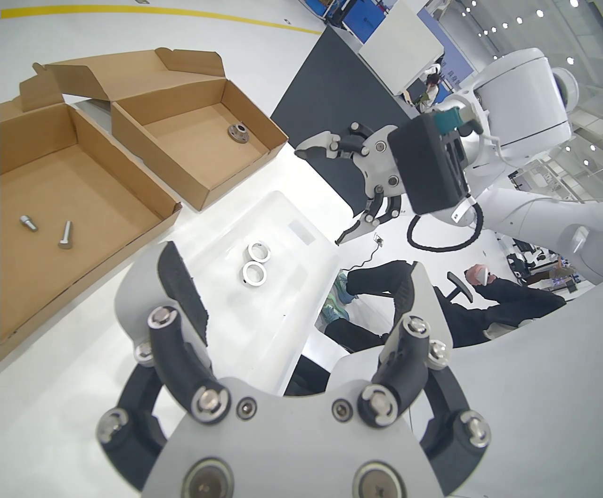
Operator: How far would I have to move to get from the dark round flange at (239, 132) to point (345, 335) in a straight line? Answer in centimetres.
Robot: 102.0 cm
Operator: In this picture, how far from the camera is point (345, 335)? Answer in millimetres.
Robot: 1153 mm
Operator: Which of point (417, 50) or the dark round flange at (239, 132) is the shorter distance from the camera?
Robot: the dark round flange at (239, 132)
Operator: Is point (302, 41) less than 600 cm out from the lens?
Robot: yep
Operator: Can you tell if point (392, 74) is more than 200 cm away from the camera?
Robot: nope
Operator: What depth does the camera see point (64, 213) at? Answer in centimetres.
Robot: 30.1 cm
